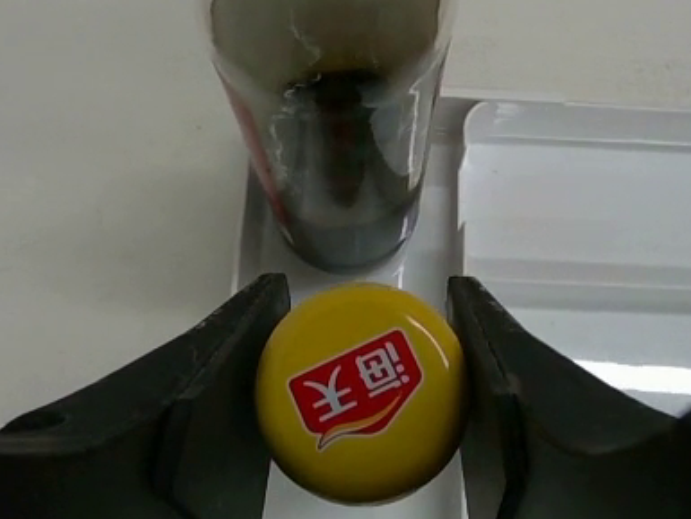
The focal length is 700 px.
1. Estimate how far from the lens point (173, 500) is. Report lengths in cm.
7.3cm
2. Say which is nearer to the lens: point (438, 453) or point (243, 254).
point (438, 453)
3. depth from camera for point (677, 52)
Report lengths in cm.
34.7cm
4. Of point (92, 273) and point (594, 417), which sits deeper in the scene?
point (92, 273)
